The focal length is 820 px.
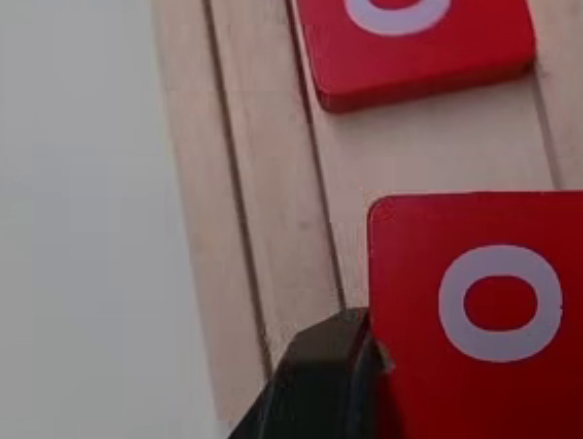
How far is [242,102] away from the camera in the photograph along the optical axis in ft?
0.37

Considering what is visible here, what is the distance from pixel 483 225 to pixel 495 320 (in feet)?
0.04

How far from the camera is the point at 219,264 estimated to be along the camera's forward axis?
4.34 inches

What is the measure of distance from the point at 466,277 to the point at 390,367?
0.01 m

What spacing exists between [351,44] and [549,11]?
29 mm

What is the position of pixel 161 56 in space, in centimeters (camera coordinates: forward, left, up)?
(11.5, 1.7, 2.2)

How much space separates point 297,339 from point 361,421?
0.02 m

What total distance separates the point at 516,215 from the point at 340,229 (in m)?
0.03

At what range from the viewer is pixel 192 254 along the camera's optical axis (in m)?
0.11

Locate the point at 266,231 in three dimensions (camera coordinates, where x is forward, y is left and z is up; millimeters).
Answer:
(110, 3, -2)

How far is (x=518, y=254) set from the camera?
90 millimetres

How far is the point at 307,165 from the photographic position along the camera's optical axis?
0.11m

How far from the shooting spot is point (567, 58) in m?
0.11

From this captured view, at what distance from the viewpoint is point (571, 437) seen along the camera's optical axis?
3.39 inches

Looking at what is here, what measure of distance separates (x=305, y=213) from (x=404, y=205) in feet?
0.06

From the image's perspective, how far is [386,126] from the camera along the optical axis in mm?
109

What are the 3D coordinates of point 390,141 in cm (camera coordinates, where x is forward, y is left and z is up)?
(10.8, -1.3, 1.0)

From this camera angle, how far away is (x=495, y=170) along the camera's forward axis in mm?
107
